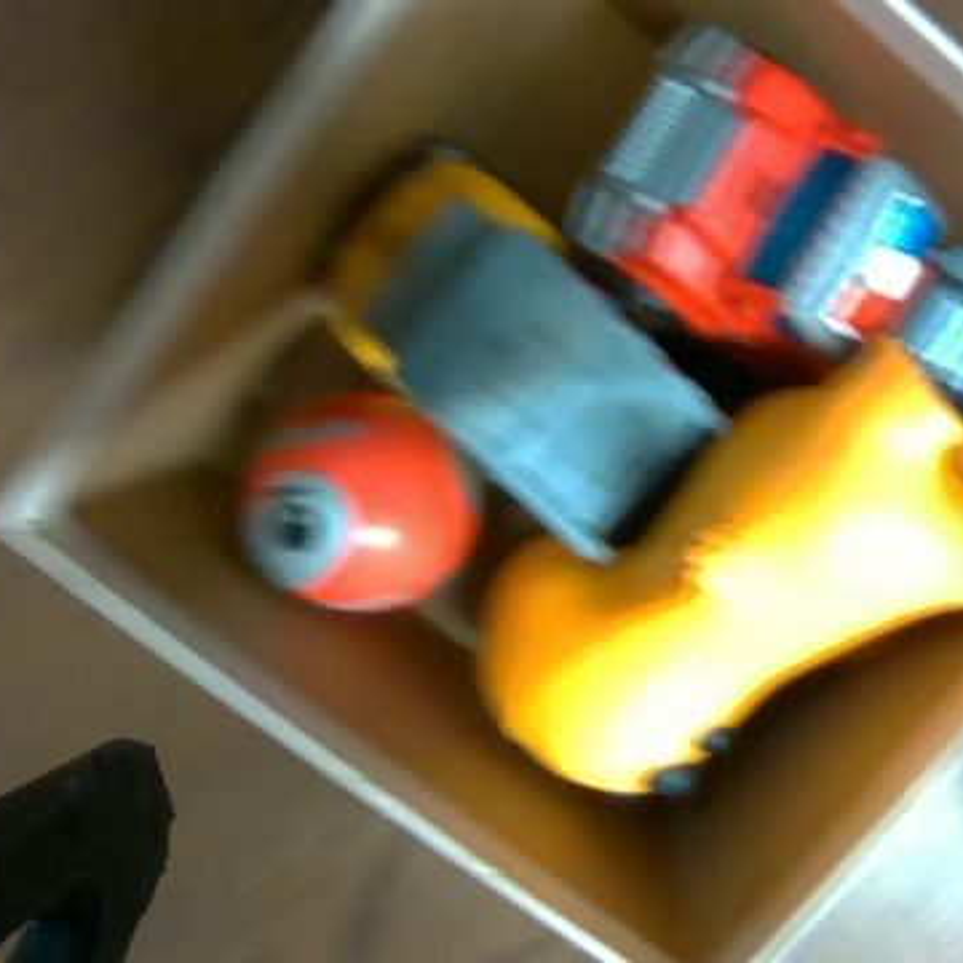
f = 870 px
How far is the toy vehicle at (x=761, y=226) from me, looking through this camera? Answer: About 18.5 centimeters.
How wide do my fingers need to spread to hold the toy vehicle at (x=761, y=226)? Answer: That'd be about 7.4 centimeters.
